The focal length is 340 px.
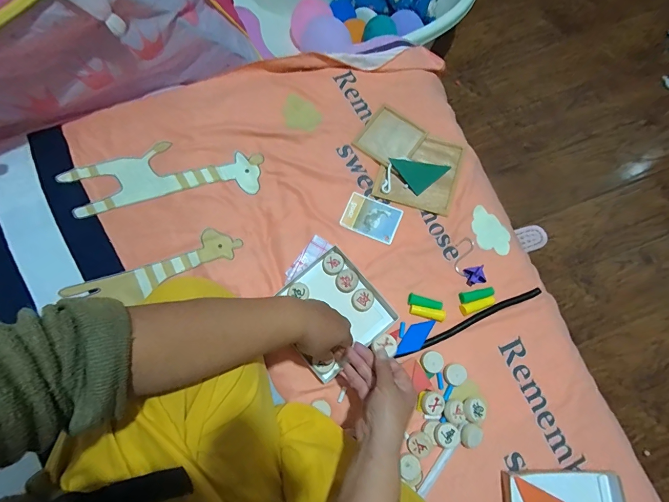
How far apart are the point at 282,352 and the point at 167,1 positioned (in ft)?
2.03

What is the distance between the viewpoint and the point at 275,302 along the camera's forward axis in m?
0.38

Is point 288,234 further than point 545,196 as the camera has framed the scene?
No

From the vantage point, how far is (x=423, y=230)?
2.004ft

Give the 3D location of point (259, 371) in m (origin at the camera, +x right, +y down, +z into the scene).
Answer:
(-0.094, 0.153, 0.421)

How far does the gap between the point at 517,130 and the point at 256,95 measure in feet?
3.23

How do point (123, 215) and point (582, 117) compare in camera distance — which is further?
point (582, 117)

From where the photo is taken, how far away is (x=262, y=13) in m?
1.19

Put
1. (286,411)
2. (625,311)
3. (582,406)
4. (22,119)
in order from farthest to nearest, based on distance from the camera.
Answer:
1. (625,311)
2. (22,119)
3. (582,406)
4. (286,411)

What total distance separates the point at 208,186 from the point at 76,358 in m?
0.42

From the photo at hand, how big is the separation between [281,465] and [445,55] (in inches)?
54.72

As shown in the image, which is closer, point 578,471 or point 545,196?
point 578,471

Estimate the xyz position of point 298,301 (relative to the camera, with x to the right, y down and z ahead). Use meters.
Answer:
(-0.042, 0.060, 0.394)

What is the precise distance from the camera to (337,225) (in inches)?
24.43

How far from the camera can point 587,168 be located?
1172 millimetres

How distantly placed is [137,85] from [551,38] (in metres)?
1.46

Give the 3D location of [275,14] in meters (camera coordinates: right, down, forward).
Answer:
(-0.207, -0.832, 1.221)

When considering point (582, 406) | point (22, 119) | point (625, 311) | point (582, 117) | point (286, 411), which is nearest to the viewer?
point (286, 411)

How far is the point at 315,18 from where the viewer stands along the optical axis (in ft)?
3.64

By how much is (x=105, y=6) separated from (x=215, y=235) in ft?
1.23

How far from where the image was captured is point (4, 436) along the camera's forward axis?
0.687ft

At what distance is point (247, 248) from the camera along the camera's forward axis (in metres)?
0.60

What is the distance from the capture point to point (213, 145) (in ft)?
2.08
